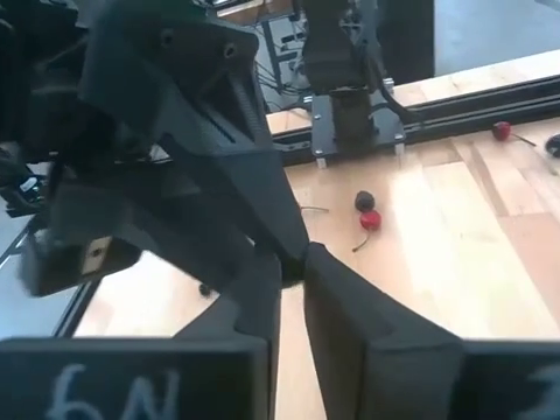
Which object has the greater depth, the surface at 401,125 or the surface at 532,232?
The surface at 401,125
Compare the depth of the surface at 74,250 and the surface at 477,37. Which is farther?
The surface at 477,37
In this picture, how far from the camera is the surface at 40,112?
Around 11.3 centimetres
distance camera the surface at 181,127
Around 10.5 centimetres
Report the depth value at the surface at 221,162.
Around 10.5 centimetres
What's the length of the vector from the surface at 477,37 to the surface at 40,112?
Around 307.7 centimetres
